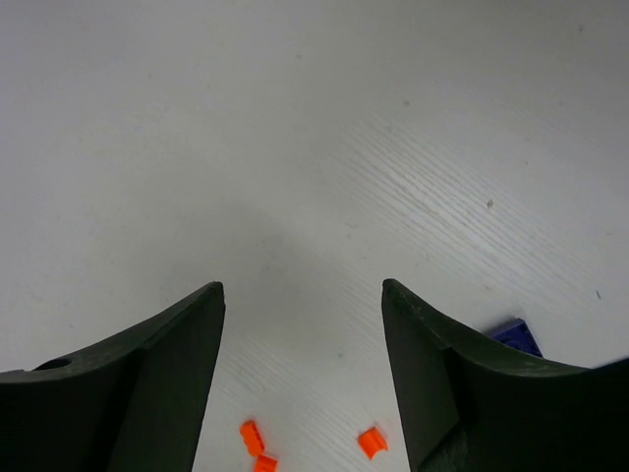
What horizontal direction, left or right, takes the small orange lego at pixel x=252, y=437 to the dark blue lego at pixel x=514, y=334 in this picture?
right
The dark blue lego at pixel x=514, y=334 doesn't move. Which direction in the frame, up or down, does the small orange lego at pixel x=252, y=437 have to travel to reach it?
up
